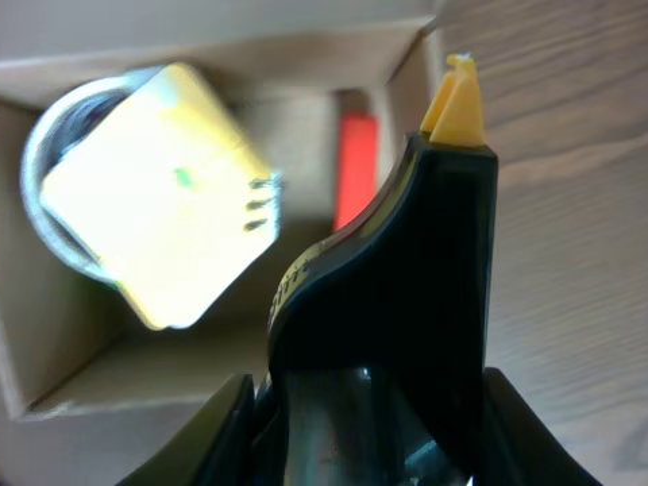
the point at [556, 151]-the point at [89, 126] closer to camera:
The point at [89, 126].
the point at [141, 38] depth from viewpoint:
17.6 cm.
the point at [85, 64] distance from lens:
17.7 cm.
viewer distance to the point at [177, 182]:
17.0 cm.
the point at [623, 361] depth:
29.1 cm.
depth at the point at [232, 34]:
17.4 cm.
Distance (the point at [85, 64], the point at [556, 151]):
26.1 cm.
measured distance the point at [623, 361] to the point at [232, 34]:
31.7 cm.
